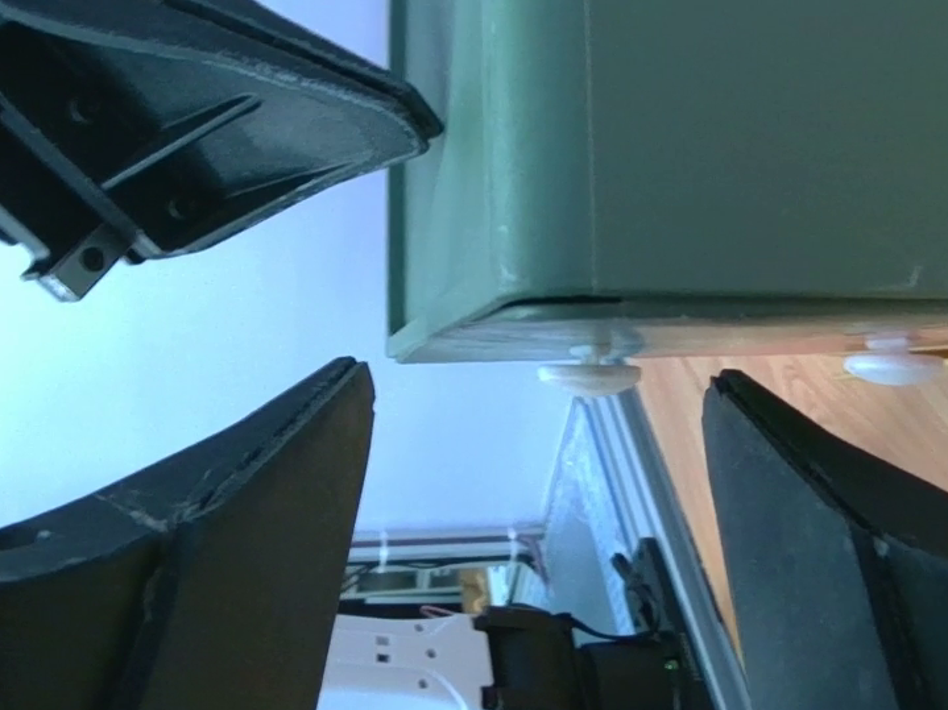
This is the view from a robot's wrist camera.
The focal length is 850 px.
Still short of the drawer knob at (918, 366) after the jaws advance 4cm straight ahead? Reply YES or NO. NO.
Does aligning the hand with the drawer knob at (918, 366) involve moving right? Reply YES or NO. YES.
